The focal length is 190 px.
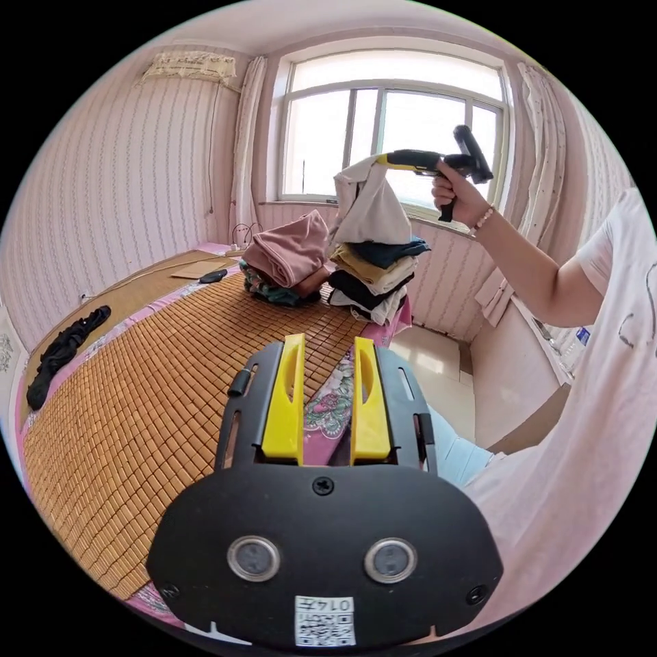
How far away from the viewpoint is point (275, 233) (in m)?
0.828

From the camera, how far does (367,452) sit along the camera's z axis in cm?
6.2

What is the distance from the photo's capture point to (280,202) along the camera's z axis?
1.787 metres

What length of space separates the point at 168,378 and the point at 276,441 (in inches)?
28.19

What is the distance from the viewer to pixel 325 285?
1.083 meters

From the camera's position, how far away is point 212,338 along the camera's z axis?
2.282 feet

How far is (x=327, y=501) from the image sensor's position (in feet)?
0.139

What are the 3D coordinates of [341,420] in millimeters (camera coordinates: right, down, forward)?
(28, 230, 492)

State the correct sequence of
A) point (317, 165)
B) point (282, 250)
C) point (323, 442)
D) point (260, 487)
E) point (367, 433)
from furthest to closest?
point (317, 165) → point (282, 250) → point (323, 442) → point (367, 433) → point (260, 487)

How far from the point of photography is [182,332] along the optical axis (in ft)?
2.296

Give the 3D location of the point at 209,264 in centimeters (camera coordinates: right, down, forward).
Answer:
(-98.7, -57.0, 131.1)

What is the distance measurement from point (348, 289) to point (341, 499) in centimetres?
85.9

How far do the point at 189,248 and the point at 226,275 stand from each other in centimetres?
102.5

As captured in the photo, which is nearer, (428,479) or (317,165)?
(428,479)

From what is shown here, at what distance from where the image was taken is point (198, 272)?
1187 millimetres

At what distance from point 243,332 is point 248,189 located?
184.1cm

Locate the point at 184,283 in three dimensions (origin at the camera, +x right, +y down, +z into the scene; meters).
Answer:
(-0.986, -0.346, 1.044)

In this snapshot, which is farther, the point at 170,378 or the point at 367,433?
the point at 170,378

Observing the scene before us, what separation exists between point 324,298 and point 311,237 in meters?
0.319

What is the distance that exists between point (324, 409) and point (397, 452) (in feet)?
1.686

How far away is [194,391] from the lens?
50.6cm

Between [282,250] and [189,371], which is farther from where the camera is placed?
[282,250]

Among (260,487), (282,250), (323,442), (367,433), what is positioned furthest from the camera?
(282,250)
